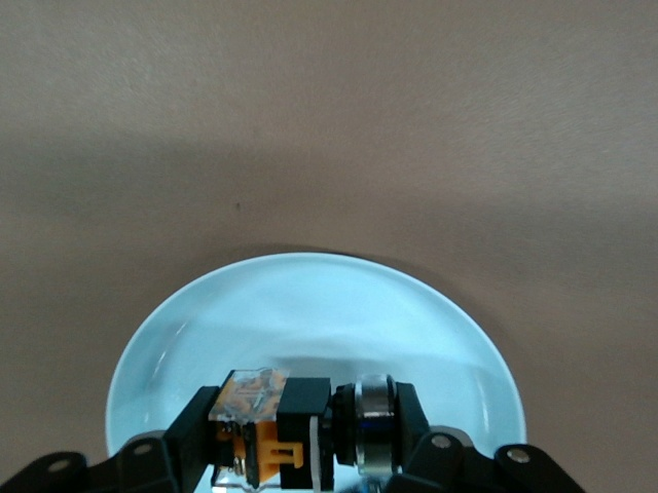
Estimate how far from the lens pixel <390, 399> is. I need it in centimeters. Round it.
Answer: 14 cm.
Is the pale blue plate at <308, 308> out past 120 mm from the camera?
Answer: Yes.
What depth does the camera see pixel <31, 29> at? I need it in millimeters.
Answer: 158 mm.
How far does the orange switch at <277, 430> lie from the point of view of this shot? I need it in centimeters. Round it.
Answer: 14 cm.
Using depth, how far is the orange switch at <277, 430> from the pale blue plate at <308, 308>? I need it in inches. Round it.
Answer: 2 in.
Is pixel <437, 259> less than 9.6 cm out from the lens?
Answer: No.
